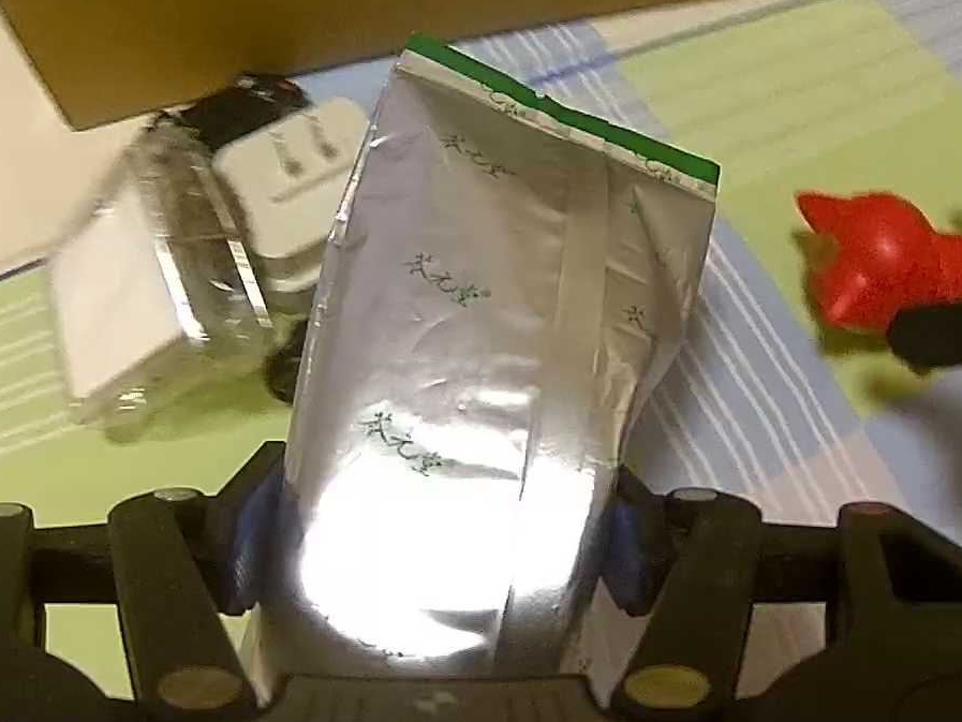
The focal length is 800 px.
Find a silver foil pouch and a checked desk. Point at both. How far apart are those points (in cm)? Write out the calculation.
Silver foil pouch: pixel (501, 324), depth ≈ 13.4 cm
Checked desk: pixel (833, 88), depth ≈ 29.4 cm
Offset across the image ≈ 17.3 cm
Depth offset = 29.4 − 13.4 = 16.0 cm
Total distance = √(offset across the image² + depth offset²) = √(17.3² + 16.0²) = 23.6 cm
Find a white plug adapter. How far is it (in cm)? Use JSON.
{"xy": [286, 185], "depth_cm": 25.2}
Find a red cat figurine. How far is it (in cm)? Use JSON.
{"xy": [882, 254], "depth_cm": 20.8}
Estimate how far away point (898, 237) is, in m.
0.209
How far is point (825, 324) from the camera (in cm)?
23.8
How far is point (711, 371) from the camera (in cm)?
23.5
